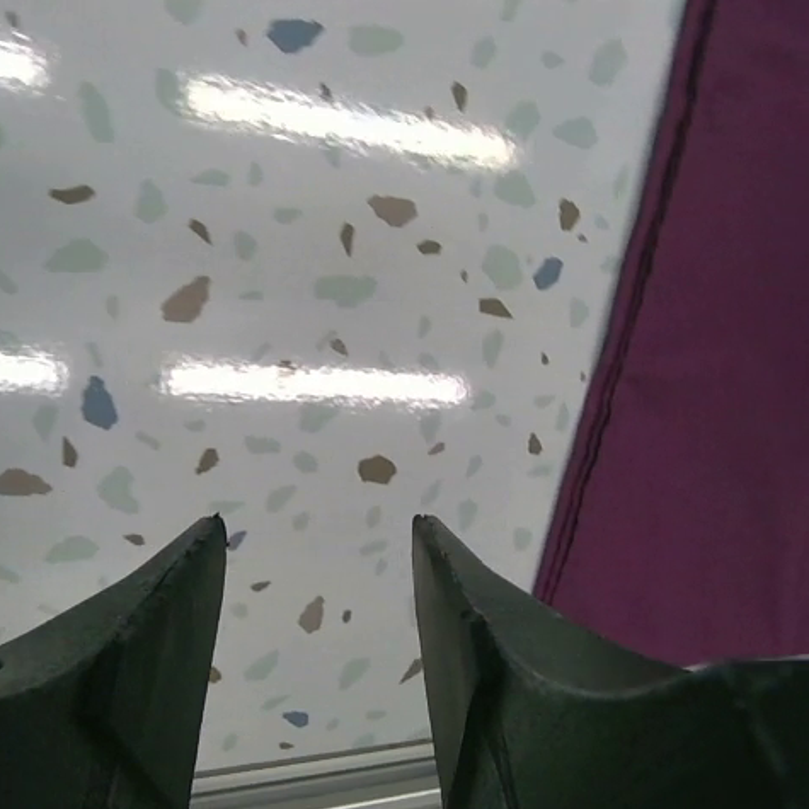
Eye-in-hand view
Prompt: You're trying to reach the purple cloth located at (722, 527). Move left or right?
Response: Looks like right.

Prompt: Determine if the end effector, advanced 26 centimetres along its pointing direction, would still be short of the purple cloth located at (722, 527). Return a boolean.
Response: False

